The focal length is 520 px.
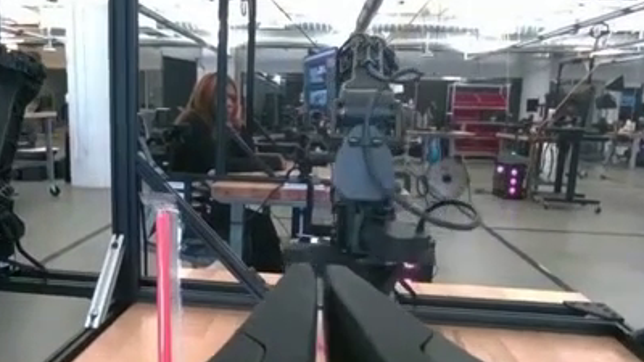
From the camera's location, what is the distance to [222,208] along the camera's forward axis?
221.4 centimetres

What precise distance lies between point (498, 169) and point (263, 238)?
353.8 centimetres

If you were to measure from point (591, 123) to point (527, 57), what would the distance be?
0.86 metres

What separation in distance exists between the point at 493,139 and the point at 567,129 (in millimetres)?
651

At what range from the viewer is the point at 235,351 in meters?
0.07

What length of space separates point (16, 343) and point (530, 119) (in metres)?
4.63

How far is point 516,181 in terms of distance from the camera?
5162mm

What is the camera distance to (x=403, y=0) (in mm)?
4902

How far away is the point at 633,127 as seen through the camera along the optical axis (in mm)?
5157

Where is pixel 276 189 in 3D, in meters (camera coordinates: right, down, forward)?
(-0.190, 0.034, 2.098)

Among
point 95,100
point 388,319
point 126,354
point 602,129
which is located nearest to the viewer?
point 388,319

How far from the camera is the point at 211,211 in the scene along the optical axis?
221.0cm

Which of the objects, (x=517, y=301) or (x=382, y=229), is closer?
(x=382, y=229)

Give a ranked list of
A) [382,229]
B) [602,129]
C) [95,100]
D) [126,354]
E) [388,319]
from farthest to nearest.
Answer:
1. [602,129]
2. [95,100]
3. [126,354]
4. [382,229]
5. [388,319]

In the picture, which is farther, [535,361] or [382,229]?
[535,361]

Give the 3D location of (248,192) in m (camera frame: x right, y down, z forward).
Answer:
(-0.303, 0.047, 2.102)

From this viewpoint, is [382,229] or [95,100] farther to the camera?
[95,100]

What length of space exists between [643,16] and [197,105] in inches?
174.48

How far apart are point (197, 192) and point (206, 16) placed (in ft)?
9.72

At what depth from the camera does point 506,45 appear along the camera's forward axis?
5068 mm

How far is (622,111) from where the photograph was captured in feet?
16.96

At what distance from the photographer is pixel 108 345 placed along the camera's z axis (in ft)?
2.22

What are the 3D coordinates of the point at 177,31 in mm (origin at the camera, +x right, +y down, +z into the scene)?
(-1298, -1341, 4604)
